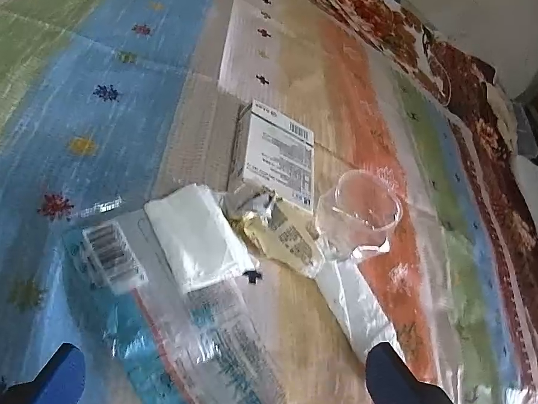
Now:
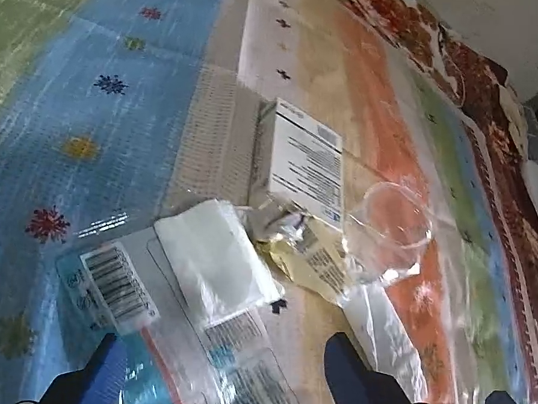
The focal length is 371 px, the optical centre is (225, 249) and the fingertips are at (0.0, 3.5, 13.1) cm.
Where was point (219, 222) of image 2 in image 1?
[199, 203]
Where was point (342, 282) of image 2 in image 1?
[311, 256]
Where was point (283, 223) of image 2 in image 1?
[254, 203]
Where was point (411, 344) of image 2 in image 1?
[387, 318]
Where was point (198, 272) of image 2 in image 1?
[181, 244]
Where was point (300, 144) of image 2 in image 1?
[273, 138]
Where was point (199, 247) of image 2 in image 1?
[181, 224]
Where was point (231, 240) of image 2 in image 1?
[209, 218]
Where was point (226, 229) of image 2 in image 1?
[204, 208]
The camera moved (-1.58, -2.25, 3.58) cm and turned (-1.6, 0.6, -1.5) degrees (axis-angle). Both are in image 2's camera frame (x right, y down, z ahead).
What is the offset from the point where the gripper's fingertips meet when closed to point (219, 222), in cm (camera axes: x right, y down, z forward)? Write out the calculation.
Match in image 1: (199, 203)
Lens distortion: small
With the camera's turn undone = (199, 203) rotated by (1.6, -0.6, 1.5) degrees = (196, 192)
Disparity in y = 192 - 222 = -30 px
Pixels from centre = 192 - 249 = -57 px
Depth = (focal length * move down - pixels from centre * move ahead) / disparity = (371 * (-2.25) - (-57) * 3.58) / (-30) = (-834.75 - (-204.06)) / (-30) = -630.69 / (-30) = 21.0 cm
Right of the camera = (x - centre x) * depth / focal length = (219 - 225) * 21.0 / 371 = -0.3 cm
Down from the camera = (y - centre y) * depth / focal length = (222 - 249) * 21.0 / 371 = -1.5 cm
From the fingertips = (right, down, depth) - fingertips = (-0.3, -1.5, 21.0) - (0.0, 3.5, 13.1) = (-0.3, -5.0, 7.9) cm
Would closing now pinch that exact spot? no
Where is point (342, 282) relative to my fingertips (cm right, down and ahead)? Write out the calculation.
Match in image 1: (311, 256)
Lens distortion: too large to triangulate
Depth: about 22.9 cm
Right of the camera: about 7.5 cm
Down from the camera: about 2.1 cm
From the fingertips = (right, down, depth) - fingertips = (7.5, 2.1, 22.9) - (0.0, 3.5, 13.1) = (7.5, -1.4, 9.8) cm
Would closing now pinch that exact spot? no
